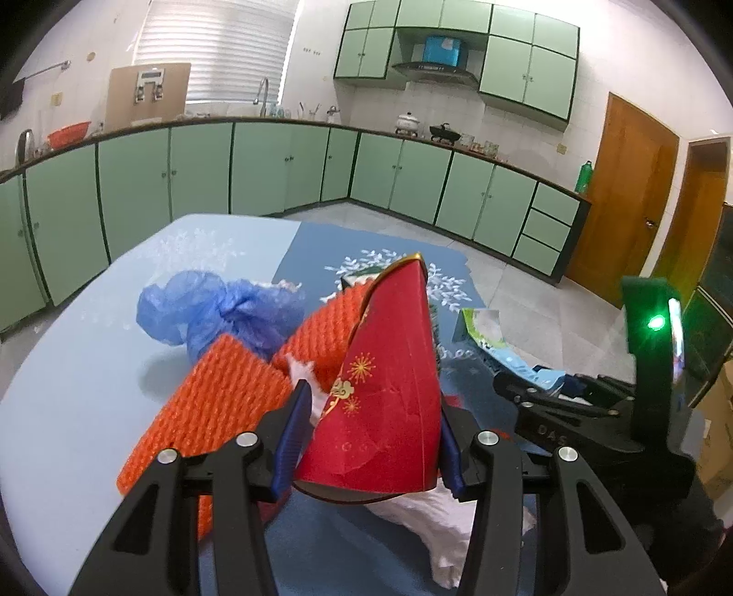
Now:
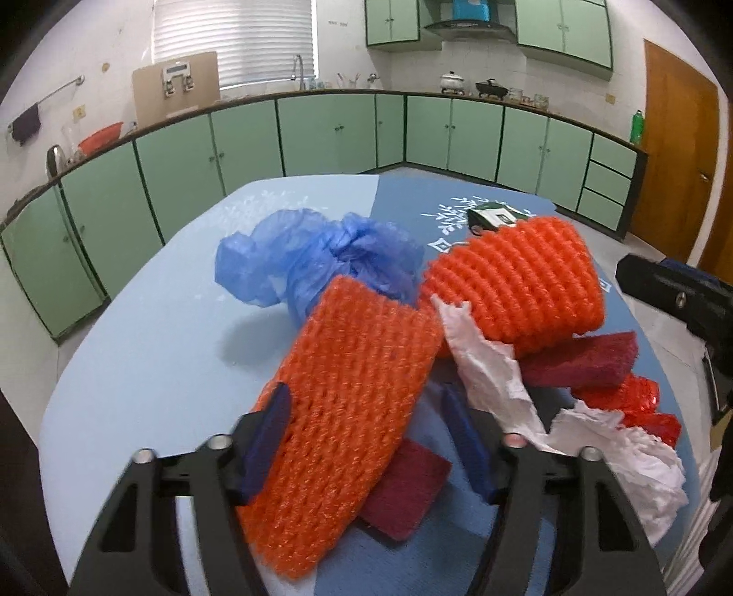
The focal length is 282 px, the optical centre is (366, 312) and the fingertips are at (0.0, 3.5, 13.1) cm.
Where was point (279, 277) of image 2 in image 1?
[183, 325]
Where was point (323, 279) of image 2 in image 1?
[211, 335]
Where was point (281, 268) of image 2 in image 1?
[184, 319]
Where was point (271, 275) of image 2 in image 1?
[177, 323]
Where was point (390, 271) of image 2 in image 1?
[265, 330]
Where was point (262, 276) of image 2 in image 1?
[170, 324]
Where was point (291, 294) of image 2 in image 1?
[189, 342]
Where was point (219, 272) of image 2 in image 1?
[139, 314]
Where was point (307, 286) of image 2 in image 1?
[199, 339]
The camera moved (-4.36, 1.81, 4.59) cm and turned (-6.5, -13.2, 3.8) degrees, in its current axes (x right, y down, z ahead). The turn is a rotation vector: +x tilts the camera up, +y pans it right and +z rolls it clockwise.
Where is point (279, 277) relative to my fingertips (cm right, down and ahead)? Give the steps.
Match in image 1: (183, 325)
Lens distortion: too large to triangulate
Depth: about 15.1 cm
Right of the camera: about -4.9 cm
Down from the camera: about -2.0 cm
From the fingertips = (right, down, depth) - fingertips = (-4.9, -2.0, 15.1) - (0.0, 3.5, 13.1) = (-4.9, -5.5, 2.0) cm
Is that point where the fingertips would close? no
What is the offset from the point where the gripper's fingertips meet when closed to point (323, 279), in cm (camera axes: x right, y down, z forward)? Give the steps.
Match in image 1: (211, 335)
Lens distortion: too large to triangulate
Depth: about 14.9 cm
Right of the camera = (x - centre x) * depth / focal length = (323 - 366) * 14.9 / 282 = -2.3 cm
Down from the camera = (y - centre y) * depth / focal length = (279 - 312) * 14.9 / 282 = -1.7 cm
From the fingertips = (right, down, depth) - fingertips = (-2.3, -1.7, 14.9) - (0.0, 3.5, 13.1) = (-2.3, -5.2, 1.8) cm
Is that point where the fingertips would close? no
